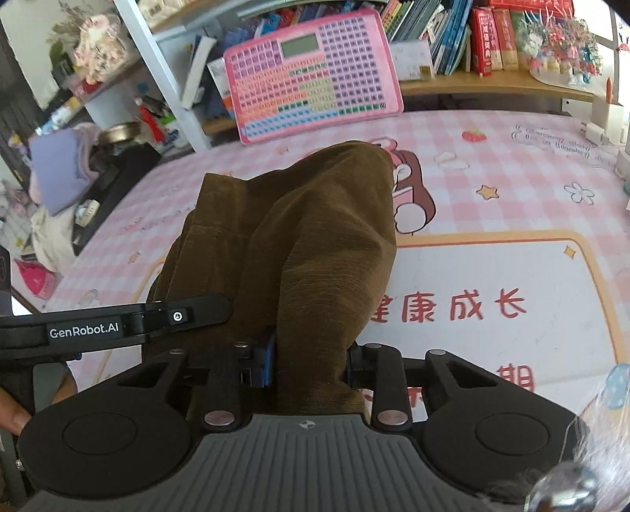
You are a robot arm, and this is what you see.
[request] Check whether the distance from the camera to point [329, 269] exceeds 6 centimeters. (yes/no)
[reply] yes
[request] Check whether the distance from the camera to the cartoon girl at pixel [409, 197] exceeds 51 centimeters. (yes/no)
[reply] no
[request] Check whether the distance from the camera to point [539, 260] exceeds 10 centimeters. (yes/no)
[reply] yes
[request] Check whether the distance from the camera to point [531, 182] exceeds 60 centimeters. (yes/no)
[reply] no
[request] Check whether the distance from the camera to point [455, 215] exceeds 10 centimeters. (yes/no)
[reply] yes
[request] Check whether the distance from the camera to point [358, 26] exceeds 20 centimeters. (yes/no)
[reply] yes
